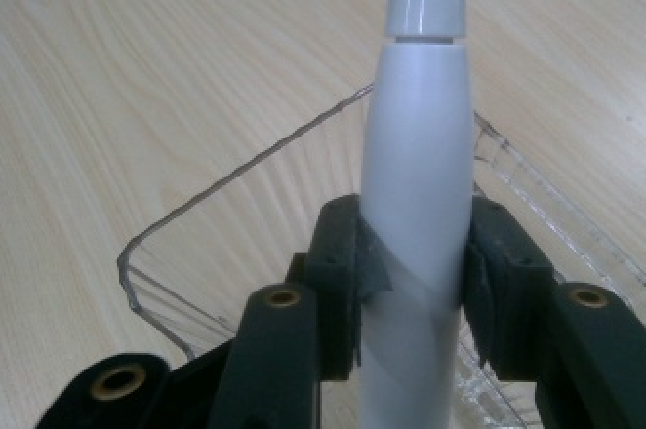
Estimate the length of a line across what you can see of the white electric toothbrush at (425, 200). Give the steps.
Real size: about 2.2 cm
Endpoints: (361, 200), (471, 201)
Size in the image = sqrt((471 - 361)^2 + (201 - 200)^2) = 110 px
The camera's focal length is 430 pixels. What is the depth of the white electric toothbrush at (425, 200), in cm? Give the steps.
Distance from the camera = focal length * real size / size in the image = 430 * 2.2 / 110 = 8.6 cm
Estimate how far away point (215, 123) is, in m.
0.249
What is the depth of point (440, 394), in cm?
9.6
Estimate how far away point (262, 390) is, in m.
0.051
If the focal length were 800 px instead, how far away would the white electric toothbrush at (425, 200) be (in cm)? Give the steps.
Distance from the camera = focal length * real size / size in the image = 800 * 2.2 / 110 = 16.0 cm
